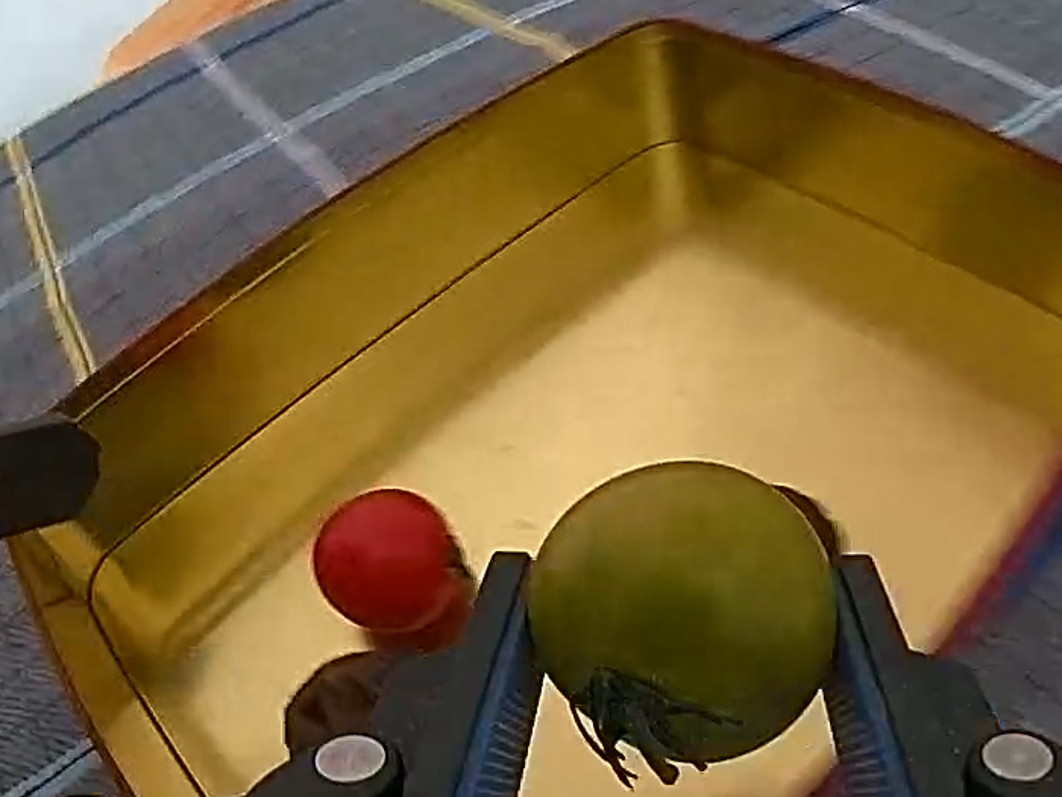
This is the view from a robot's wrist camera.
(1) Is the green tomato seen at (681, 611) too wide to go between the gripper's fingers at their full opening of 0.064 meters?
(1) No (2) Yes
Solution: (1) No
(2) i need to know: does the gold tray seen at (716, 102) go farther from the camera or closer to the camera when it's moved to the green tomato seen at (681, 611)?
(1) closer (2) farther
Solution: (1) closer
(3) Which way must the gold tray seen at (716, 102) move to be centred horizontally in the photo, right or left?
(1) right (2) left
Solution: (2) left
